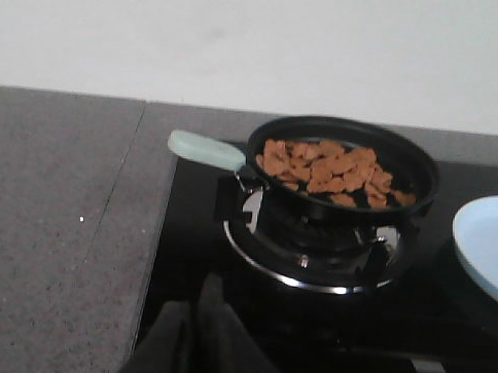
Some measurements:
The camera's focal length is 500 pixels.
If you measured the pale green handle with a tape, what would you get along its longest side (centimeters)? Round it. Leave out the unit. 6
What is the distance between the camera and the pale green handle (centimeters)? Round it. Leave out the unit. 37
